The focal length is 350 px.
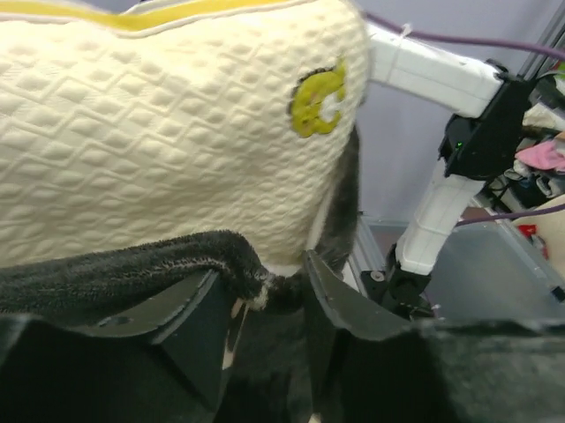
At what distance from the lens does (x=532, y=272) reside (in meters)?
0.882

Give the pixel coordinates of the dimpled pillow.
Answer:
(160, 132)

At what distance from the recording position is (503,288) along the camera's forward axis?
812mm

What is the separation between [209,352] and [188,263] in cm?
3.2

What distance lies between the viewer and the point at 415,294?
0.607 meters

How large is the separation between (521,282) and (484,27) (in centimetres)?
59.3

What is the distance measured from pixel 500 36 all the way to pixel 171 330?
817 millimetres

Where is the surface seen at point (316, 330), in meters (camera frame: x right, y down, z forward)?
(0.010, 0.032, 0.096)

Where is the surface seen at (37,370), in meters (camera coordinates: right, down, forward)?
(-0.026, 0.017, 0.037)

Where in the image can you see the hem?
(133, 265)

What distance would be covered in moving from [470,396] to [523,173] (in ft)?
7.522

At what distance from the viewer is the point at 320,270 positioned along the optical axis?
0.113m

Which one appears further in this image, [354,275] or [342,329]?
[354,275]

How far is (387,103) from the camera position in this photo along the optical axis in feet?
2.395

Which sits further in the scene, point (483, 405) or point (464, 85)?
point (464, 85)

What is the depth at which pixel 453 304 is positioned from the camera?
29.16 inches

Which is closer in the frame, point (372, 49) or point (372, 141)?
point (372, 49)

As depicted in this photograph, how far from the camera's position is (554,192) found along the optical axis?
5.757ft

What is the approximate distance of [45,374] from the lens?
3.8 cm
